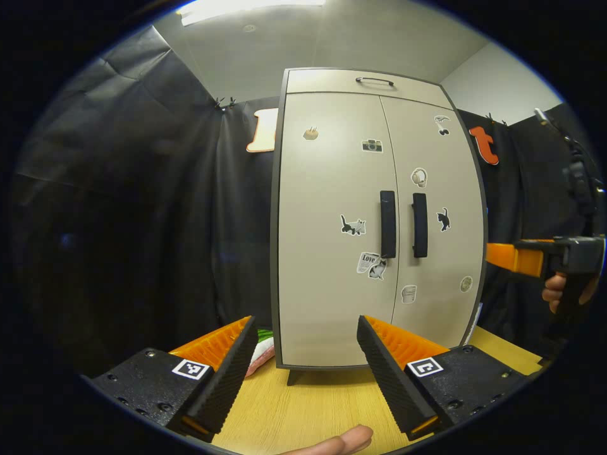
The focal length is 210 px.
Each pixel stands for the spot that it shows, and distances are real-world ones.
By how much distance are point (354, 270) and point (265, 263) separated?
0.53m

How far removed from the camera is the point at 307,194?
1.310ft

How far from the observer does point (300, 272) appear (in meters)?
0.40

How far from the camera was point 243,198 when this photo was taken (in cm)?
84.8

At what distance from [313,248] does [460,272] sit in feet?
1.21

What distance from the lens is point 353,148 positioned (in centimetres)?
39.9

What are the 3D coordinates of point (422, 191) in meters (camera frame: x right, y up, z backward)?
(0.260, 0.092, -0.384)

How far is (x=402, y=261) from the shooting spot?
0.38 metres

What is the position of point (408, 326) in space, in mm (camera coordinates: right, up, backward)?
(245, -263, -375)

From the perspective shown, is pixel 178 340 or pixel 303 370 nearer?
pixel 303 370

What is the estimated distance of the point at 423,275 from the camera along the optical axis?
0.38m

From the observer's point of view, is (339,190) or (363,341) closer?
(363,341)

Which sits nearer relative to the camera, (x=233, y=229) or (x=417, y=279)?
(x=417, y=279)

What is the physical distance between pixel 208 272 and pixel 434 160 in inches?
37.79

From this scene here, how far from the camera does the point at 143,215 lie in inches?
17.91

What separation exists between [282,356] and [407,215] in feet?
1.55

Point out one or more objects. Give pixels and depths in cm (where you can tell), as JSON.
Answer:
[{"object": "shoe cabinet", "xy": [379, 218], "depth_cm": 38.7}, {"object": "wooden table", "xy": [306, 404]}]

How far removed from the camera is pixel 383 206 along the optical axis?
0.35 meters
